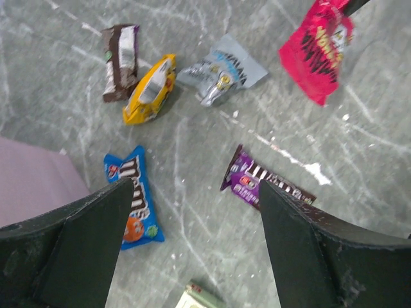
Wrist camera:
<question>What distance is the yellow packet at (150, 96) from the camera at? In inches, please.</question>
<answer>~12.8 inches</answer>
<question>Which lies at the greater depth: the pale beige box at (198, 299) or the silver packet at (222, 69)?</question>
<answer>the silver packet</answer>
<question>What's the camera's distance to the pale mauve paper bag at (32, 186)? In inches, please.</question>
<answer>~9.9 inches</answer>
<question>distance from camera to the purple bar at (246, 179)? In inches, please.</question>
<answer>~11.9 inches</answer>
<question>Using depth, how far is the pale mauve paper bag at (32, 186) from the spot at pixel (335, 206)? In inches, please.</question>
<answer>~13.4 inches</answer>
